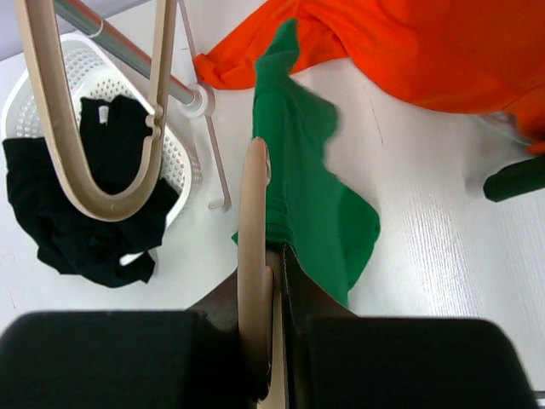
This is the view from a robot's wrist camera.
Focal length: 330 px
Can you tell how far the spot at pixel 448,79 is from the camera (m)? ~0.395 m
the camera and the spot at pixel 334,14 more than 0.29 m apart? Yep
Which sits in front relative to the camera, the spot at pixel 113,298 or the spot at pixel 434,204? The spot at pixel 434,204
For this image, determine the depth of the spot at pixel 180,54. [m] ~0.537 m
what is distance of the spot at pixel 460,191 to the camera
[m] ~0.456 m
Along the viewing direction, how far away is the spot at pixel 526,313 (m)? ~0.440 m
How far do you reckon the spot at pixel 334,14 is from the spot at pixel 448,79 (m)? ~0.177 m
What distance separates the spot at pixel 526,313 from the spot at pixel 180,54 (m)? ~0.633 m
